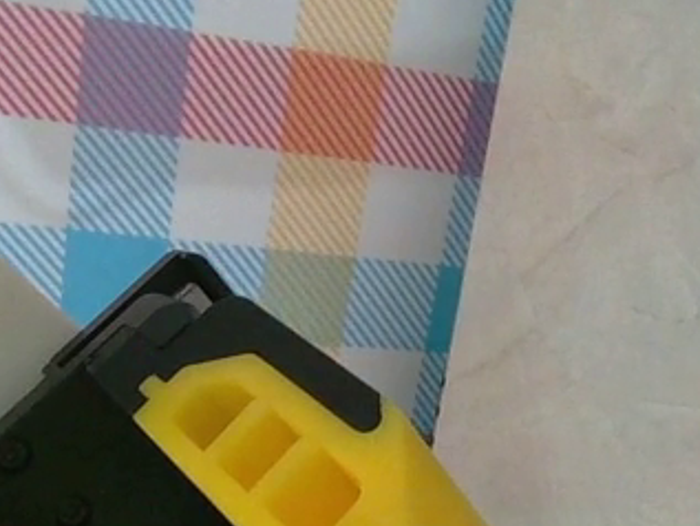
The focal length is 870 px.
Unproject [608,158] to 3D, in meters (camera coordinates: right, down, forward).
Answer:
(0.171, -0.069, 0.594)

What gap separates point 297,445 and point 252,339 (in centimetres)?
2.3

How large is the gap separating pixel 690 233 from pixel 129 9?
46.6 centimetres

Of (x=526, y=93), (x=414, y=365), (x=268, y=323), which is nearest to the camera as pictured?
(x=268, y=323)

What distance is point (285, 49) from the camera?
2.503 feet

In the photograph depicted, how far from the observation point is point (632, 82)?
580mm

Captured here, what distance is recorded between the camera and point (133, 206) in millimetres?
745

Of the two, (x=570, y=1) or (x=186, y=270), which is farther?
(x=570, y=1)

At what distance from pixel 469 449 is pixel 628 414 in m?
0.210

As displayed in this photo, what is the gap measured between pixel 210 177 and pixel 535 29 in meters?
0.293

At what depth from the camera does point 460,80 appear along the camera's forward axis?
82.0cm

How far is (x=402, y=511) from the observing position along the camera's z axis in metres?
0.103

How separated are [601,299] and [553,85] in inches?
7.06

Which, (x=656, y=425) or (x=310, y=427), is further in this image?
(x=656, y=425)

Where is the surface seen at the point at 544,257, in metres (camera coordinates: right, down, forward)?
(0.143, -0.003, 0.653)

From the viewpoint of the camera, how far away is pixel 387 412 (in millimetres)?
115

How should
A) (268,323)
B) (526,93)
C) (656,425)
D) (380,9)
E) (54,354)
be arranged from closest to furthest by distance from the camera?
(268,323) < (54,354) < (656,425) < (526,93) < (380,9)

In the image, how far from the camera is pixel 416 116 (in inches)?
32.00

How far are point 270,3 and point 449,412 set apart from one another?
1.265ft

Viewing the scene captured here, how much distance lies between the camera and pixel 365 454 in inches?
4.34

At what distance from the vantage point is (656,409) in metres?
0.521

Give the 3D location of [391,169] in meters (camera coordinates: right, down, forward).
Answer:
(0.038, -0.085, 0.815)

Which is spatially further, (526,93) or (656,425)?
(526,93)
